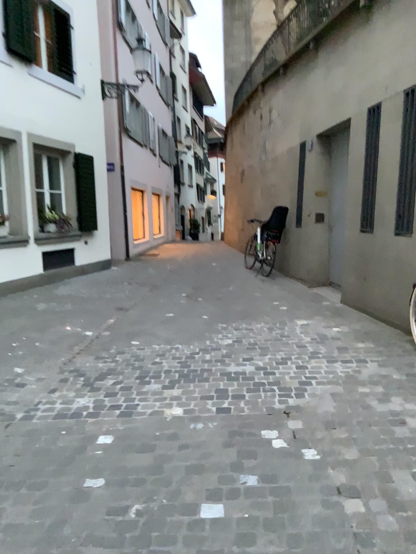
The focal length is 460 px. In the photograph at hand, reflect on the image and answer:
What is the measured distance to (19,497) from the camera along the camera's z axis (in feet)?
7.15

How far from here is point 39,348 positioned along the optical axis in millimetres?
4488

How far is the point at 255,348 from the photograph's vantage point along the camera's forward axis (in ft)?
14.0

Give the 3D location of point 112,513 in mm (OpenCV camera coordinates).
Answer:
(-421, 1081, 2047)

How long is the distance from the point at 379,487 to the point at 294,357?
1891mm

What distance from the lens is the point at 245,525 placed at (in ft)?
6.26

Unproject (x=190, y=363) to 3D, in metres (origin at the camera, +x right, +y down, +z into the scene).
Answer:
(-0.14, 0.80, 3.95)

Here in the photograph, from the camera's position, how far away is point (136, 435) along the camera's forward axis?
8.95 ft

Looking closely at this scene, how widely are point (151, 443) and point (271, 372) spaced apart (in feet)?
4.40

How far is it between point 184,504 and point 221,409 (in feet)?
3.20

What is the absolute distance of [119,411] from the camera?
307 cm

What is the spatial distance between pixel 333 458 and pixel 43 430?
175cm

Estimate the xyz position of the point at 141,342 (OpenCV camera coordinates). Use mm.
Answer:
(-663, 711, 4586)

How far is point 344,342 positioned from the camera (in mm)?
4352

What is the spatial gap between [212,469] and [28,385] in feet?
6.42

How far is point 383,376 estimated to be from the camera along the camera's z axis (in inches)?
136

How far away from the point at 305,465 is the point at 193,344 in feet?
7.42

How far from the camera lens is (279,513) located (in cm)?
198
